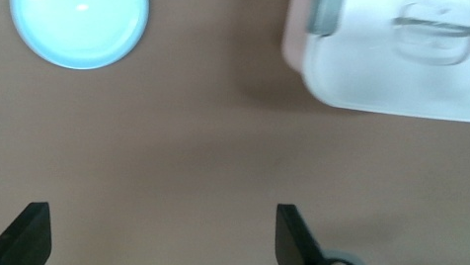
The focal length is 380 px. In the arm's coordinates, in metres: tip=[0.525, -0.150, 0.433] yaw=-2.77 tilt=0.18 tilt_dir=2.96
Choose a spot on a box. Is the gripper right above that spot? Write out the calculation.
Box: pixel (382, 38)
Spot straight below the gripper: (137, 70)
Gap right in the image ≈ 0.301 m
Gap up in the image ≈ 0.053 m
Image right, in the arm's axes = (cos(yaw), sin(yaw)) = (cos(-2.77), sin(-2.77)) = (-0.932, -0.363)
Image up, in the arm's axes = (-sin(yaw), cos(yaw)) = (0.363, -0.932)
Move = gap right · image right + gap up · image up = 0.301 · (-0.932, -0.363) + 0.053 · (0.363, -0.932) = (-0.261, -0.159) m
Goal = tip + move = (0.525, -0.150) + (-0.261, -0.159) = (0.264, -0.309) m
Length of the move = √((-0.261)² + (-0.159)²) = 0.306 m
Lined up (within 0.02 m)? 0.306 ≥ 0.02, so no
